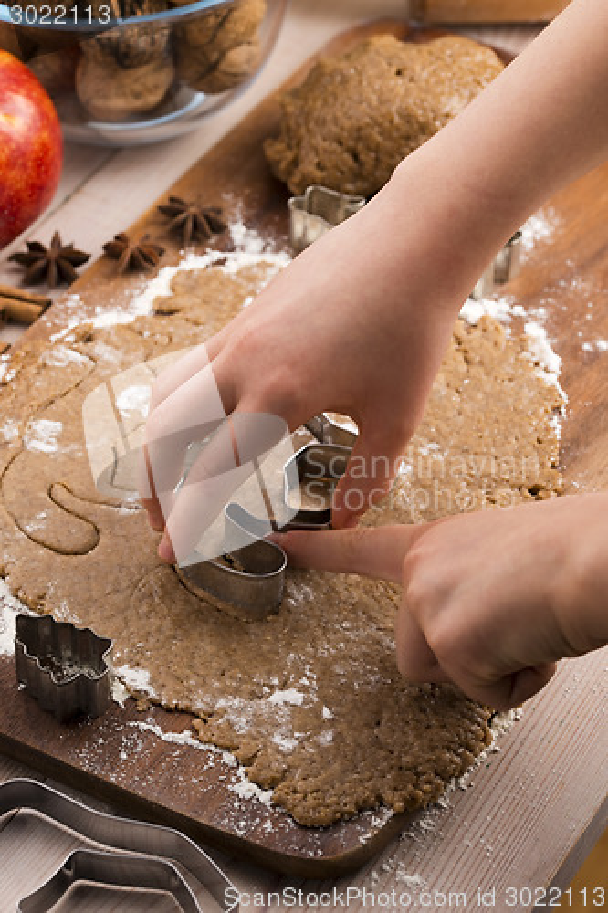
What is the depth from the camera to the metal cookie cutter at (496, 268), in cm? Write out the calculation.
Edges: (522, 232), (473, 300)
Actual span across the view ~ 3.1 cm
Apparent span = sqrt((522 - 473)**2 + (300 - 232)**2) = 84 px
Focal length ~ 2510 px
Distance = focal length * actual span / apparent span = 2510 * 3.1 / 84 = 92.6 cm
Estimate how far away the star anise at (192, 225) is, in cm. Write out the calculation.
Edges: (163, 221), (226, 222)
Actual span across the view ~ 2.3 cm
Apparent span = sqrt((226 - 163)**2 + (222 - 221)**2) = 63 px
Distance = focal length * actual span / apparent span = 2510 * 2.3 / 63 = 91.6 cm
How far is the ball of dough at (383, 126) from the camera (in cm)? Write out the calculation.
Edges: (291, 194), (455, 36)
Actual span across the view ~ 8.6 cm
Apparent span = sqrt((455 - 291)**2 + (194 - 36)**2) = 228 px
Distance = focal length * actual span / apparent span = 2510 * 8.6 / 228 = 94.7 cm
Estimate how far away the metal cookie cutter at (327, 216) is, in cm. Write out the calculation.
Edges: (292, 249), (364, 198)
Actual span across the view ~ 3.3 cm
Apparent span = sqrt((364 - 292)**2 + (249 - 198)**2) = 88 px
Distance = focal length * actual span / apparent span = 2510 * 3.3 / 88 = 94.1 cm
